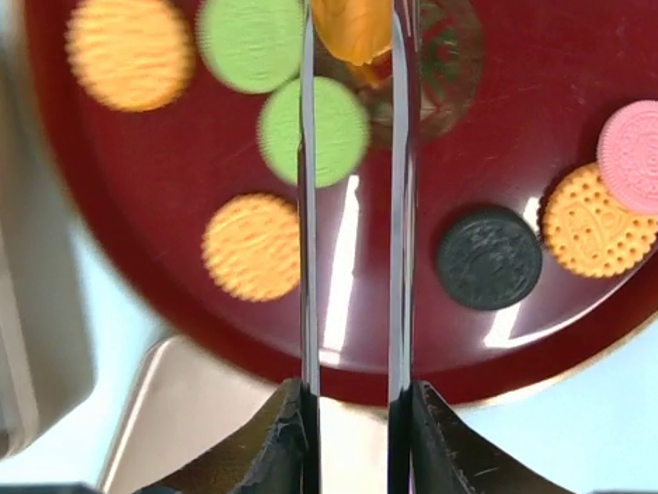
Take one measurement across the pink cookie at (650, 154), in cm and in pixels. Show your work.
Real size: about 4.4 cm
Edge pixels: (650, 101), (650, 214)
Size in the image = 214 - 101 = 113 px
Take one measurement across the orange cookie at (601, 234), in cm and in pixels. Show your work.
Real size: about 4.7 cm
Edge pixels: (553, 193), (635, 263)
Size in the image = sqrt((635 - 553)^2 + (263 - 193)^2) = 108 px
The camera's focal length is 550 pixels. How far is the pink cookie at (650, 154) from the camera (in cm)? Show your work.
Depth = focal length * real size / size in the image = 550 * 4.4 / 113 = 21.4 cm
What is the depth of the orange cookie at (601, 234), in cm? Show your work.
Depth = focal length * real size / size in the image = 550 * 4.7 / 108 = 23.9 cm
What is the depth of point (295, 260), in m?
0.24
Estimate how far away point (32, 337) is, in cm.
23.8
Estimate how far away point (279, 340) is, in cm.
26.7
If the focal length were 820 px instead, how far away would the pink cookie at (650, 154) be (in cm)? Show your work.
Depth = focal length * real size / size in the image = 820 * 4.4 / 113 = 31.9 cm
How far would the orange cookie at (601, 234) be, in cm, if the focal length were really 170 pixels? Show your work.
Depth = focal length * real size / size in the image = 170 * 4.7 / 108 = 7.4 cm
